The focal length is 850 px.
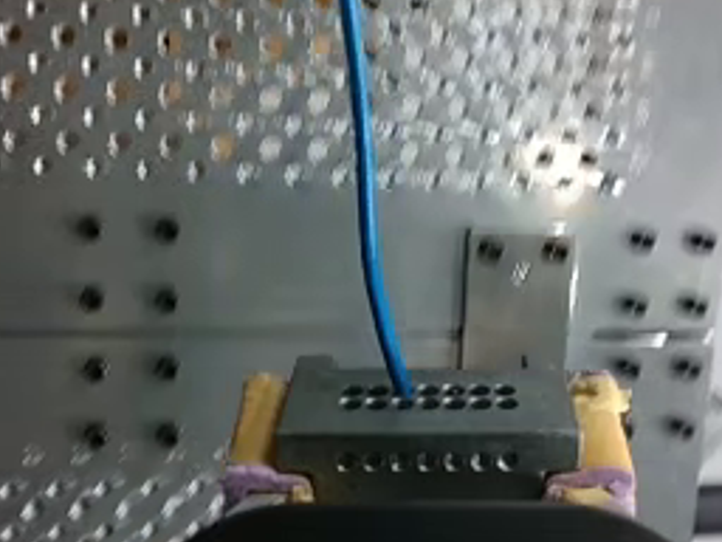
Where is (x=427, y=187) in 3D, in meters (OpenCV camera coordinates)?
(0.030, -0.037, 0.378)

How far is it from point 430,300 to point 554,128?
96 mm

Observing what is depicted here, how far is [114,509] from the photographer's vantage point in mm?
393

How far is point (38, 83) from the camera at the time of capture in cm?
35.4

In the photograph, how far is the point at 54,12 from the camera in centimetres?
34.9

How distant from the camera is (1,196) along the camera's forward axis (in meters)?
0.36

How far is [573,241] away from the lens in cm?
38.8

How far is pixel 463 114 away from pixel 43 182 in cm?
17.9

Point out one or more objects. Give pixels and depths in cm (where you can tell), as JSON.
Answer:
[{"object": "small metal holder plate", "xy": [520, 297], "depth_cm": 38.6}, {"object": "grey multi-hole connector", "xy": [427, 450]}, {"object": "blue cable", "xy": [365, 159]}]

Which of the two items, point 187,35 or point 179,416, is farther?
point 179,416

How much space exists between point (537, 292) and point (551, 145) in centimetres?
6.7

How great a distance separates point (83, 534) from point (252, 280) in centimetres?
13.9

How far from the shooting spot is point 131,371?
38.1cm

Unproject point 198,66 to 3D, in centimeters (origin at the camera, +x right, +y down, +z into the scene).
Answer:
(-6.7, -8.5, 35.9)

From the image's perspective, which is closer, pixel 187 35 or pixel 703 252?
pixel 187 35

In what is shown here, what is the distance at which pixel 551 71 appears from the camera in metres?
0.37

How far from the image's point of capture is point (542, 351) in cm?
39.3

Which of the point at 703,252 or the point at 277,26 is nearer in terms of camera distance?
the point at 277,26
